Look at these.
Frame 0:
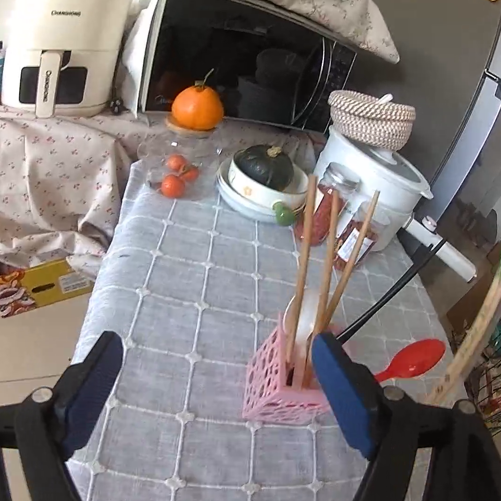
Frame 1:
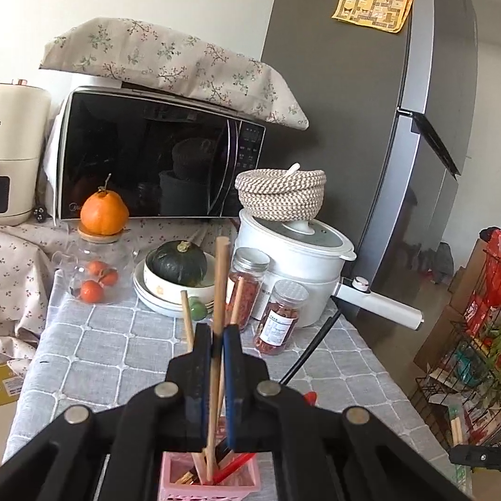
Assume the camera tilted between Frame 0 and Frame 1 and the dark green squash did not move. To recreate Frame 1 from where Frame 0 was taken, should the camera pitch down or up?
Up.
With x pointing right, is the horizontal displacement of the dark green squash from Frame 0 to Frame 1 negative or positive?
Negative.
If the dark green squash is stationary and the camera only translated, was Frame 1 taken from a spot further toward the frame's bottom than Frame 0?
No.
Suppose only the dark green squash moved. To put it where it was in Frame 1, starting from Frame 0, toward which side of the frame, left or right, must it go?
Left.
